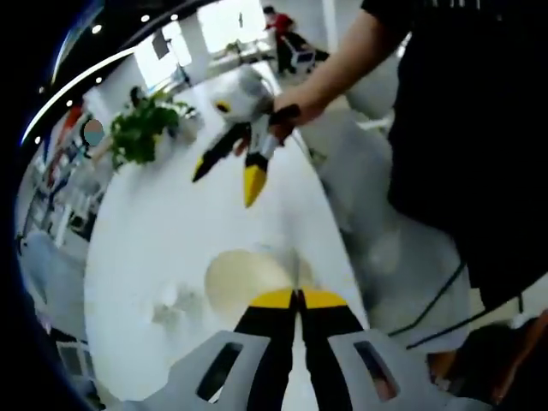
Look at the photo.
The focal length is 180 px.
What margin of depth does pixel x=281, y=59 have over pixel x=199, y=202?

About 178.0 centimetres

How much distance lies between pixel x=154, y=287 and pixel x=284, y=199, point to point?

About 42.1 centimetres

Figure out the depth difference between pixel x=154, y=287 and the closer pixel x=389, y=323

About 10.9 centimetres

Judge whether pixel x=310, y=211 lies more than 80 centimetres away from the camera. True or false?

False

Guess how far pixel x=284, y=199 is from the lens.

About 42.1 centimetres

